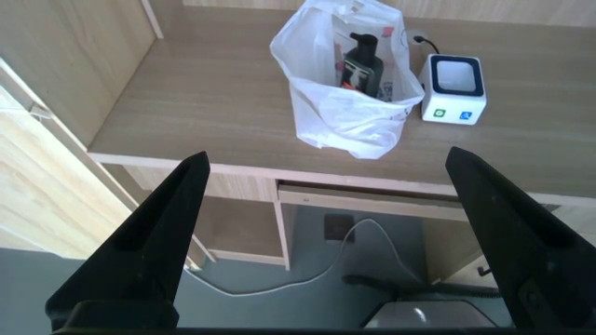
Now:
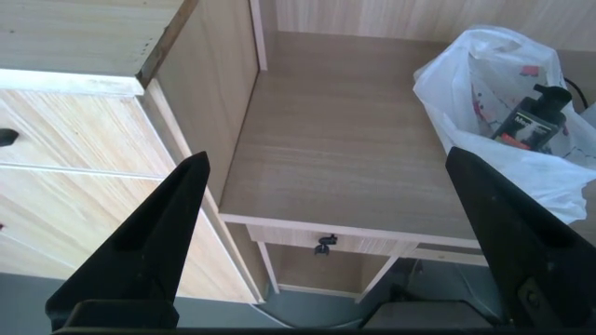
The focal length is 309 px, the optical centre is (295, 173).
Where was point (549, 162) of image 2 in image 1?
[350, 96]
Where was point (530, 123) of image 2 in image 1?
[354, 69]
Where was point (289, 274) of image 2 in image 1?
[219, 241]
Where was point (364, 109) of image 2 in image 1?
[241, 69]
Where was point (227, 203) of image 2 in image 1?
[97, 144]
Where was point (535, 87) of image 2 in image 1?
[352, 36]
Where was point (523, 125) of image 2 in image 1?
[351, 71]
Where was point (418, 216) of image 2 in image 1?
[260, 153]
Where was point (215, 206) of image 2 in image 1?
[83, 146]
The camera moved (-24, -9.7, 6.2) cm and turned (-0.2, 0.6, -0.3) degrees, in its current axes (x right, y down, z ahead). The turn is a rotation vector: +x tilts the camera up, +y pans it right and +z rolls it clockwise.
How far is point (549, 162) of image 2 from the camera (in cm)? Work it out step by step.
Match in image 1: (350, 96)
Lens distortion: small
Without the rotation = (350, 96) rotated by (0.2, -0.6, 0.3) degrees = (347, 95)
Disparity in x = 347 - 549 = -202 px
Pixels from centre = 347 - 295 = 52 px
Depth = (focal length · move right - pixels from centre · move ahead) / disparity = (309 · (-24) - 52 · 6.2) / (-202) = (-7416 - 322.4) / (-202) = -7738.4 / (-202) = 38.3 cm
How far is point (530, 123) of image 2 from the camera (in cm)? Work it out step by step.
Match in image 1: (354, 69)
Lens distortion: small
Without the rotation = (354, 69) rotated by (0.2, -0.6, 0.3) degrees = (351, 68)
Disparity in x = 351 - 530 = -179 px
Pixels from centre = 351 - 295 = 56 px
Depth = (focal length · move right - pixels from centre · move ahead) / disparity = (309 · (-24) - 56 · 6.2) / (-179) = (-7416 - 347.2) / (-179) = -7763.2 / (-179) = 43.4 cm
